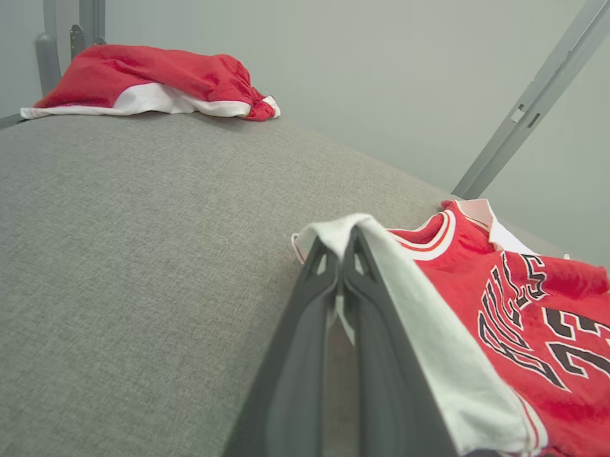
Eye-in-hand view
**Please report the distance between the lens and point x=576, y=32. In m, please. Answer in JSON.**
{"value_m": 0.500}

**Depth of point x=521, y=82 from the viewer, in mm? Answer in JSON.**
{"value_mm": 565}

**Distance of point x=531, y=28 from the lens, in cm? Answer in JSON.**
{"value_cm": 51.5}

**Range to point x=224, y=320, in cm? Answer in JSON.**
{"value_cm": 18.6}

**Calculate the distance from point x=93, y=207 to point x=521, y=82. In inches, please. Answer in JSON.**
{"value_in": 28.6}

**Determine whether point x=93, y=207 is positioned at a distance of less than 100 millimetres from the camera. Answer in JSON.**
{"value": false}

